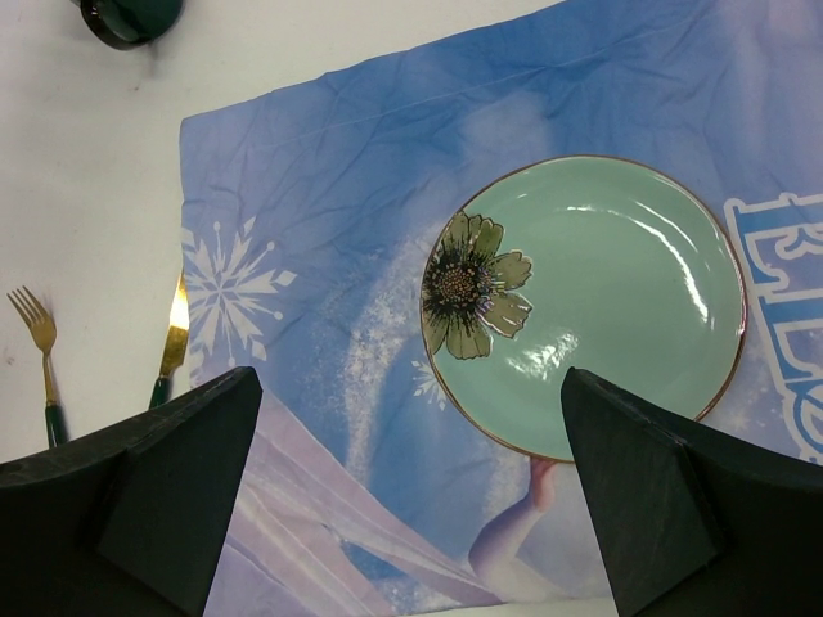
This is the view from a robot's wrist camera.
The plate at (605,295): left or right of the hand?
right
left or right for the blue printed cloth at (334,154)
left
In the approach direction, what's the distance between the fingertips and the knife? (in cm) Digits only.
16.5
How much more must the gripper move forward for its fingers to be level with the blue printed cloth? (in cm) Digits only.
27.2
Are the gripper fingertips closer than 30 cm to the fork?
No
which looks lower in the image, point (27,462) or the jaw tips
Point (27,462)
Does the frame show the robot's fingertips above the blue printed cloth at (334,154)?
No
